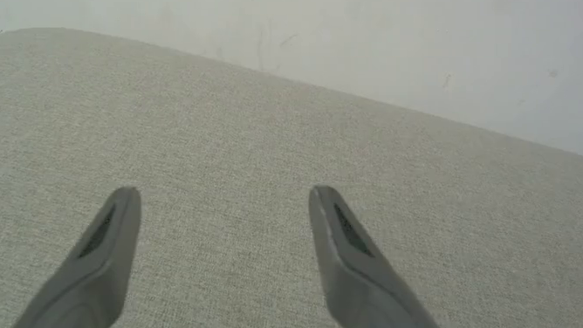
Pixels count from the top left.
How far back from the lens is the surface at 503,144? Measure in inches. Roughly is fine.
16 inches
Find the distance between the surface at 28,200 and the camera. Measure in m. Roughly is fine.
0.23 meters
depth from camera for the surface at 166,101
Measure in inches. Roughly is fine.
14 inches
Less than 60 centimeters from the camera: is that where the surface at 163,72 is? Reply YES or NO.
YES
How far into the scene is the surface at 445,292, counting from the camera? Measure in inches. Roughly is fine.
10 inches
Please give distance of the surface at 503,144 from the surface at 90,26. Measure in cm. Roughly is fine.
59 centimeters
